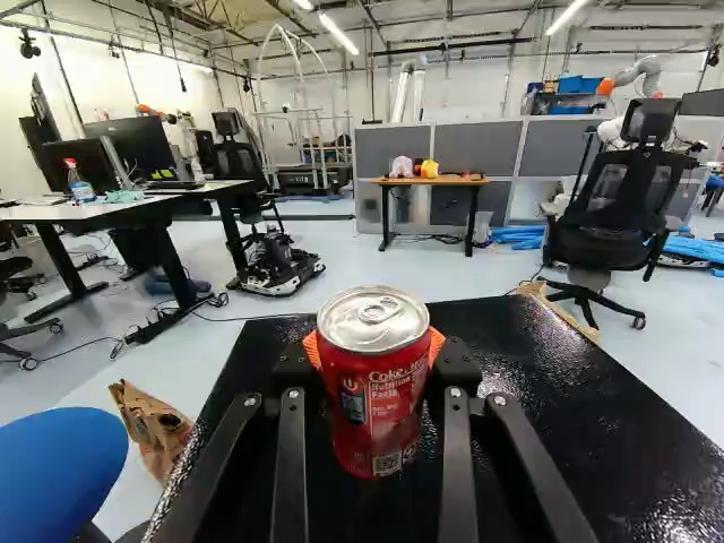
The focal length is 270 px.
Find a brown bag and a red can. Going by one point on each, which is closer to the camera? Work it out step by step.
Brown bag: at (151, 424), depth ≈ 83.7 cm
Red can: at (373, 390), depth ≈ 13.0 cm
Compare the depths: 13.0 < 83.7
Closer: red can
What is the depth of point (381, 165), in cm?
281.8
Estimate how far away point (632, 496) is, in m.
0.19
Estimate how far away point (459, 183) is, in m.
2.35
